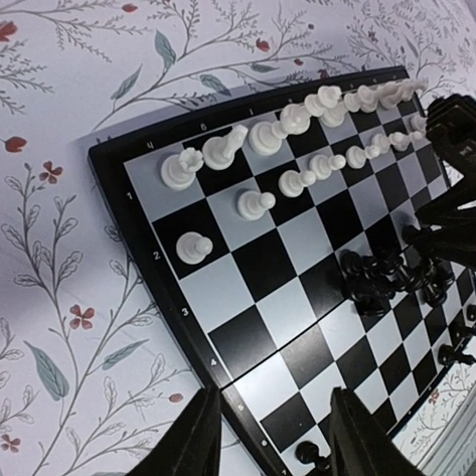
Input: If the end effector wanted to touch the stray black pawn @ (308, 453), how should it shift along each of its own axes?
Output: Right: 2.1 cm / down: 12.6 cm / forward: 4.7 cm
Input: How far ahead of the fingertips is the chessboard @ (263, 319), measured along the gripper's pointing direction?
Output: 8.4 cm
Input: am I lined up on the chessboard to within 5 cm
Reply YES or NO.
Output: YES
